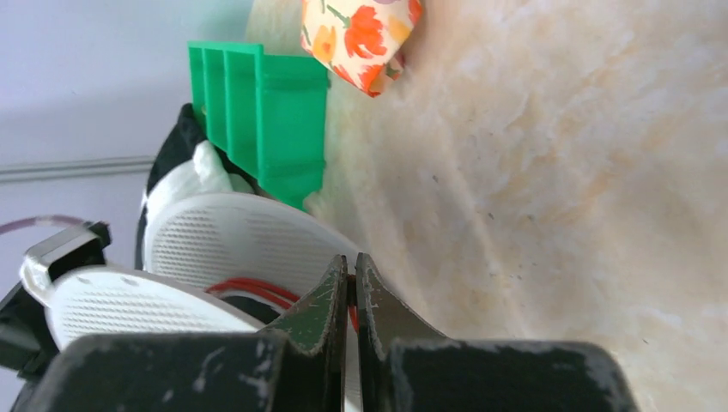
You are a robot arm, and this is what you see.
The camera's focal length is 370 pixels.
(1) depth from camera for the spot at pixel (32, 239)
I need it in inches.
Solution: That's 30.6in.
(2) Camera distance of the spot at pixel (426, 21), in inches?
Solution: The depth is 10.6in.
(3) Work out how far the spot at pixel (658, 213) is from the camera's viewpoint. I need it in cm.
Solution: 16.7cm.
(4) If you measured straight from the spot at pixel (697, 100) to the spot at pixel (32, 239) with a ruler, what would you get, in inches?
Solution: Estimated: 41.5in.
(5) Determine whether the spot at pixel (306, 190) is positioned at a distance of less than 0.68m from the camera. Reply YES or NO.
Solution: YES
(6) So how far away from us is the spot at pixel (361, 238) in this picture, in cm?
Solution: Its depth is about 38.7cm.
